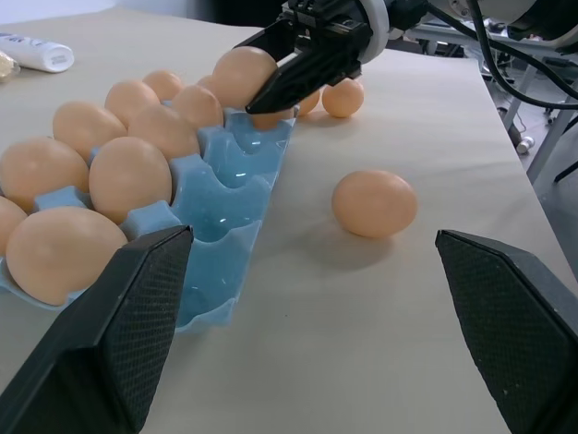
Of the spot at (73, 209) and the spot at (318, 73), the one in front from the camera's view is the spot at (73, 209).
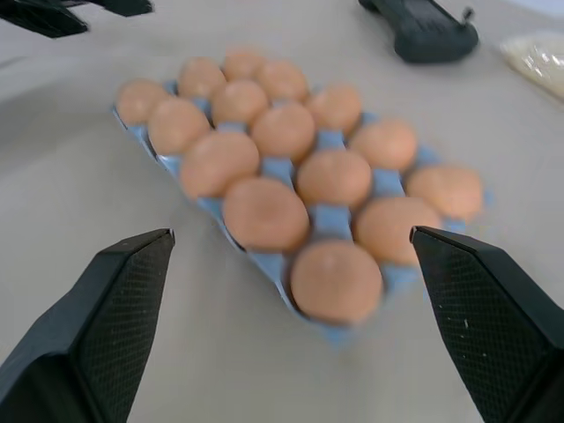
Of the spot at (442, 287) and the spot at (184, 118), the one in front from the camera's view is the spot at (442, 287).
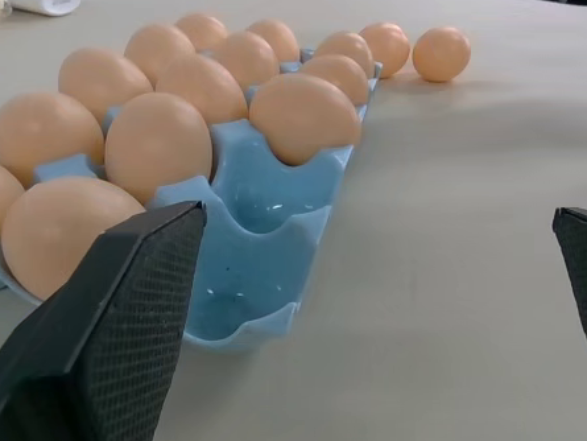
Of the spot at (153, 79) and the spot at (450, 116), the one in front from the camera's view is the spot at (153, 79).
